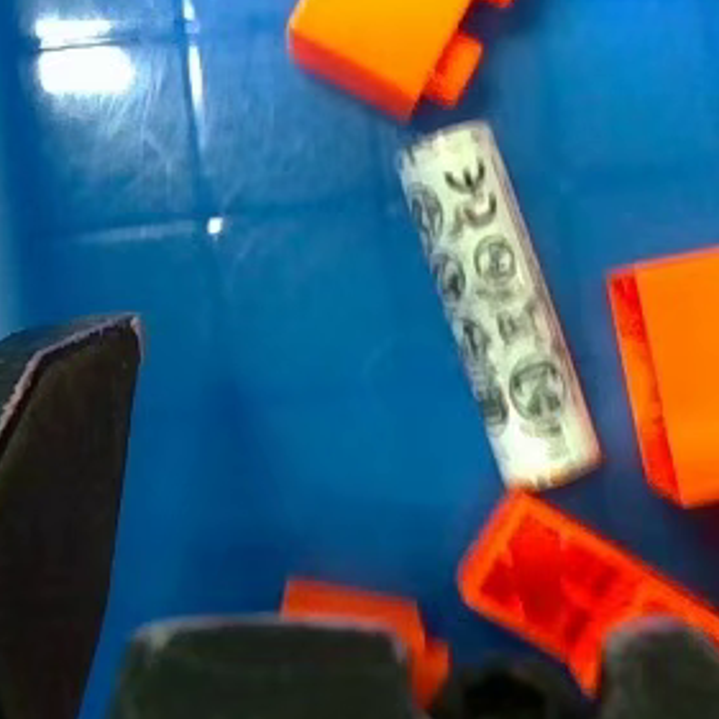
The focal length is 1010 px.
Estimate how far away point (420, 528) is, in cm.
13.7
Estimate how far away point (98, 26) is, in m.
0.136
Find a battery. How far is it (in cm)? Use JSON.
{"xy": [497, 305], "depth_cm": 12.9}
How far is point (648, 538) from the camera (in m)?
0.137
